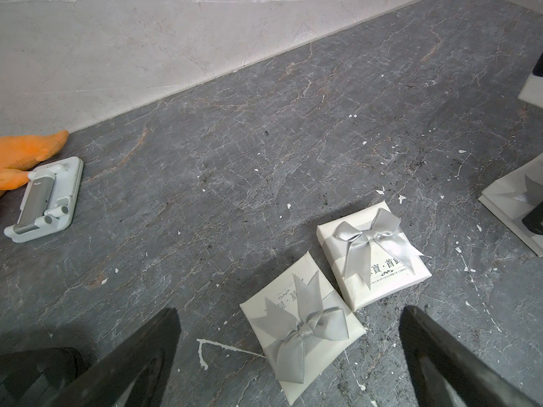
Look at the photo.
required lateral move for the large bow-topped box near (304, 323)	right
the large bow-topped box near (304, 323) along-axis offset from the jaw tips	5.4 cm
